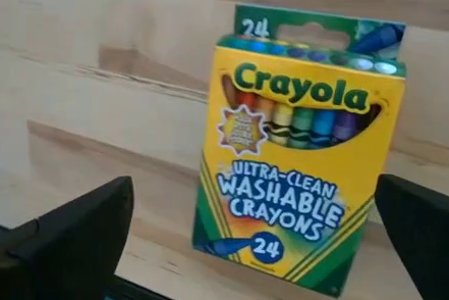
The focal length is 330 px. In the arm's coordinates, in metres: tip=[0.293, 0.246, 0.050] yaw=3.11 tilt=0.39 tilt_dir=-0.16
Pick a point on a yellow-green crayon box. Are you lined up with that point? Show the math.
Yellow-green crayon box: at (304, 99)
Going straight down, the gripper lands at: (282, 157)
Gap right in the picture: about 0.007 m
Gap up in the picture: about 0.025 m
Picture right, in the arm's axes = (cos(yaw), sin(yaw)) = (cos(3.11), sin(3.11)) = (-1.000, 0.032)
Picture up, in the arm's axes = (-sin(yaw), cos(yaw)) = (-0.032, -1.000)
Move = gap right * picture right + gap up * picture up = 0.007 * (-1.000, 0.032) + 0.025 * (-0.032, -1.000) = (-0.008, -0.025) m
Target = tip + move = (0.293, 0.246) + (-0.008, -0.025) = (0.285, 0.221) m
Distance to move = sqrt((-0.008)^2 + (-0.025)^2) = 0.026 m
Lined up (within 0.02 m)? 0.026 >= 0.02, so no
